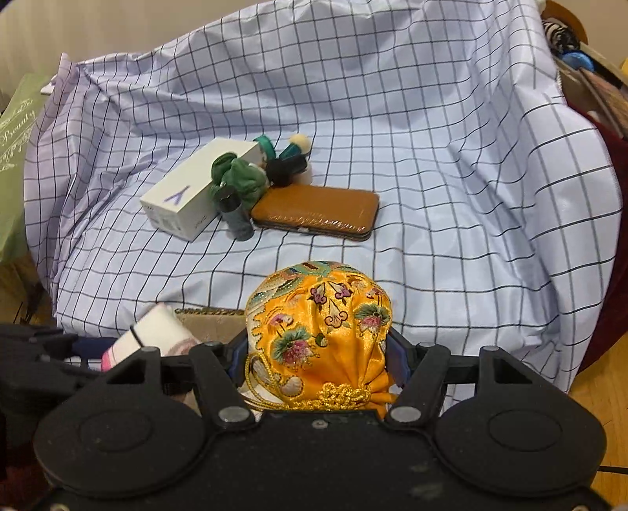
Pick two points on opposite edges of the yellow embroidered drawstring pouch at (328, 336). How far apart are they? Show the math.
Physical size ≈ 5.5 cm
Edges: (247, 334), (385, 339)
Size in the image = √((385 - 247)² + (339 - 334)²) = 138 px
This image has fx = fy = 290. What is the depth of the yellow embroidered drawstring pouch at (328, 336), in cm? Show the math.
Depth = focal length · physical size / size in the image = 290 · 5.5 / 138 = 11.6 cm
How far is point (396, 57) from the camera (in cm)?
40.8
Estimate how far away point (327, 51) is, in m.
0.429
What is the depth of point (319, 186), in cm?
38.3
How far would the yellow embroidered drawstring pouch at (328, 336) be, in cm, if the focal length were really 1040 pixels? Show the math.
Depth = focal length · physical size / size in the image = 1040 · 5.5 / 138 = 41.4 cm
